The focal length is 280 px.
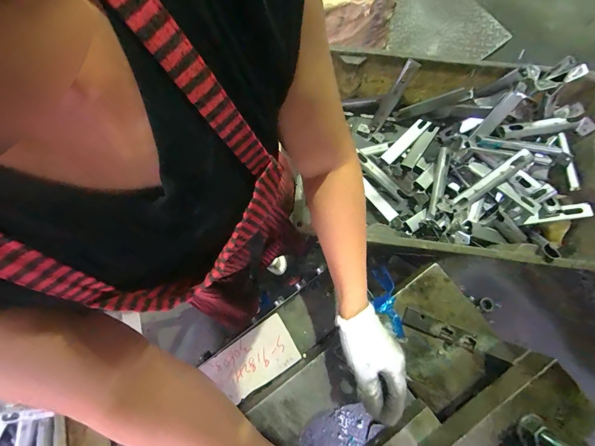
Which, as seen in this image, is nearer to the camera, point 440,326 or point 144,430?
point 144,430

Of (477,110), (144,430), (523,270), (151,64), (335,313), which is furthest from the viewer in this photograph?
(523,270)

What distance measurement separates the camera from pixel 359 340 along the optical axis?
1.073 ft

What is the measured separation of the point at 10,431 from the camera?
1.842 ft

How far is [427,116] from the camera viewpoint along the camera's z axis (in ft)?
2.174

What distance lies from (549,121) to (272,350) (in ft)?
2.380

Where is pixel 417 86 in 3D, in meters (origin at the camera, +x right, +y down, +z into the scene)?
(0.278, -0.318, 0.640)

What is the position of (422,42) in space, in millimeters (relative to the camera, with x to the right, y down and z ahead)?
(501, -727, 1107)

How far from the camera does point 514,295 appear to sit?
1.294 meters

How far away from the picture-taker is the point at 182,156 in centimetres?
18.3

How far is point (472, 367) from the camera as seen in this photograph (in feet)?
1.410

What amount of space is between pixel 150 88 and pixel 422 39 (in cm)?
129.2

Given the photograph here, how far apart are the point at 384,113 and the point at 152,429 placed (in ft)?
2.255

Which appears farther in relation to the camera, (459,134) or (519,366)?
(459,134)

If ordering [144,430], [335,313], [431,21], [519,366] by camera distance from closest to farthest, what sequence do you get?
[144,430] → [519,366] → [335,313] → [431,21]

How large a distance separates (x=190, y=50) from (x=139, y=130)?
5.2 centimetres

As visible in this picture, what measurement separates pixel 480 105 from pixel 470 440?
60.2 cm

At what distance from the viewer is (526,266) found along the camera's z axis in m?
1.196

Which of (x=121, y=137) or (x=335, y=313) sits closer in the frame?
(x=121, y=137)

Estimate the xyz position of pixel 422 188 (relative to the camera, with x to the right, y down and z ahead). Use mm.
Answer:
(274, -75, 602)

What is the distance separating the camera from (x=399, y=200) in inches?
24.84

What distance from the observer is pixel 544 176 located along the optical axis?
57.2 cm

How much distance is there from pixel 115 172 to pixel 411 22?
143.3 cm
